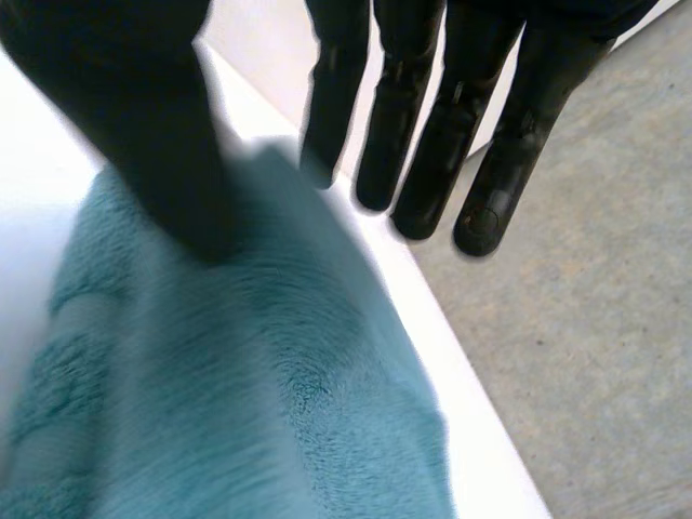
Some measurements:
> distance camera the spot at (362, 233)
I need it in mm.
607 mm
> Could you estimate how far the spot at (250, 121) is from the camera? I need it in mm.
478 mm
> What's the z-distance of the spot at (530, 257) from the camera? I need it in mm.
646 mm
